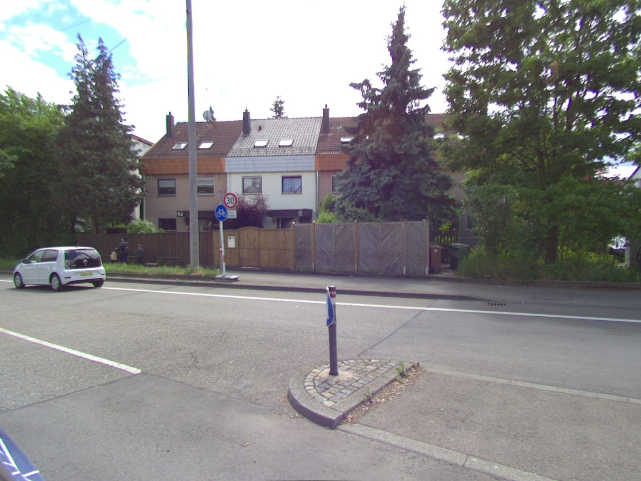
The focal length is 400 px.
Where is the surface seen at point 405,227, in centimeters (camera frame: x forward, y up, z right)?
(1371, 43, 290)

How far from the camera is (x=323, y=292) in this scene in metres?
12.0

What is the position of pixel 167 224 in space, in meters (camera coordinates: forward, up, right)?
(30.17, 1.17, -11.63)

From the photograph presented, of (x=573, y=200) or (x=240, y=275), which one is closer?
(x=573, y=200)

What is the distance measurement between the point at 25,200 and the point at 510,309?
93.9 ft

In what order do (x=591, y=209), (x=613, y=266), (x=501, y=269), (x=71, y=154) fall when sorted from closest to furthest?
(x=591, y=209) < (x=501, y=269) < (x=613, y=266) < (x=71, y=154)

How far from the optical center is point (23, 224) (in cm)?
2688

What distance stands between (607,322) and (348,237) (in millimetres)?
8791

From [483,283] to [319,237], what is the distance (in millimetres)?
6185

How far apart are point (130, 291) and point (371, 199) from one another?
910 centimetres

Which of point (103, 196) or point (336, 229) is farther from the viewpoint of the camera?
point (103, 196)

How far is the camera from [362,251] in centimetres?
1462

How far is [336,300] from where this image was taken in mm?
10619

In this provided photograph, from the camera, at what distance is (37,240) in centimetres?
2832

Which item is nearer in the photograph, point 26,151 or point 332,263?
point 332,263

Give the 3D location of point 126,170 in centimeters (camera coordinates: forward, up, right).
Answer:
(2542, 435, -1243)

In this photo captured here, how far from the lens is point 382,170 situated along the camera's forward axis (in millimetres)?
15871

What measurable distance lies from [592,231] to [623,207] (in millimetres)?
1781

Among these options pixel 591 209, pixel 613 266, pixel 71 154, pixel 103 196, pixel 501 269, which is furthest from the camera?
pixel 103 196

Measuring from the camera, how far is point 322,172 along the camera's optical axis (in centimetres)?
2646

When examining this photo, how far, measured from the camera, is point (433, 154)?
14674 mm

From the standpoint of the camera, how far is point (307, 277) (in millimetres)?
14886

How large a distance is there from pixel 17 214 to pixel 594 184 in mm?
34635
